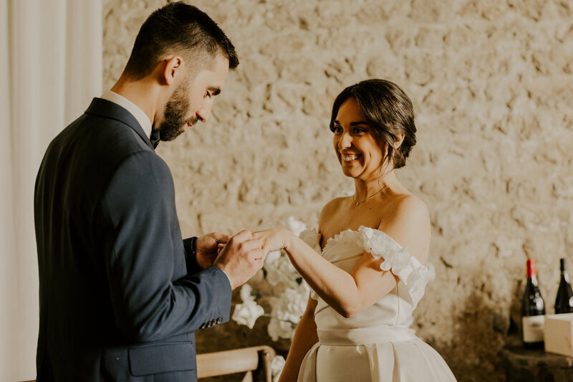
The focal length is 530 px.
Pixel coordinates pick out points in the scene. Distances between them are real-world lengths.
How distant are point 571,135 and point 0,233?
3.03 m

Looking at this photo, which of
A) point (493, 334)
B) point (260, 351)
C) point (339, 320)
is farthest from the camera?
point (493, 334)

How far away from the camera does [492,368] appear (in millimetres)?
2844

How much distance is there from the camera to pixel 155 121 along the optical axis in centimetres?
136

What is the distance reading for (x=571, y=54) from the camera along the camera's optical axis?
3002 mm

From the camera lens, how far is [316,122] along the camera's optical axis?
2.92 metres

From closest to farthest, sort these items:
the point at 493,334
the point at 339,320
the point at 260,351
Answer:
the point at 339,320
the point at 260,351
the point at 493,334

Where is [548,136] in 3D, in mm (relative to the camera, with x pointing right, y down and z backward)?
(1471, -306, -2965)

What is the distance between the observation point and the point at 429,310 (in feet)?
9.31

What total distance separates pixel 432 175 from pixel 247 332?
1.32 metres

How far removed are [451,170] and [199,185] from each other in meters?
1.39

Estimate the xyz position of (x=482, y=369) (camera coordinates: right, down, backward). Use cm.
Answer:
(105, 96, -284)

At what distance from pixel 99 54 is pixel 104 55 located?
0.55ft

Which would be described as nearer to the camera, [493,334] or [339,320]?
[339,320]

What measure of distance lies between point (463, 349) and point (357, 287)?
1.54m

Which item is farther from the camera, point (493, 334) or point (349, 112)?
point (493, 334)

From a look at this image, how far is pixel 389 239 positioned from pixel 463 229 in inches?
57.0

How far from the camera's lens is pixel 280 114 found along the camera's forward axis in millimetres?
2914

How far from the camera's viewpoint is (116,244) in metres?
1.07

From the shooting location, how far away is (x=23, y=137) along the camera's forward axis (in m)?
2.52

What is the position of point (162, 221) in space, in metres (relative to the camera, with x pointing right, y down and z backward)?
(-0.26, 0.06, -1.11)

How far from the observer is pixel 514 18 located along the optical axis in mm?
2996

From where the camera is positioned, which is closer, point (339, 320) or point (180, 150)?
point (339, 320)
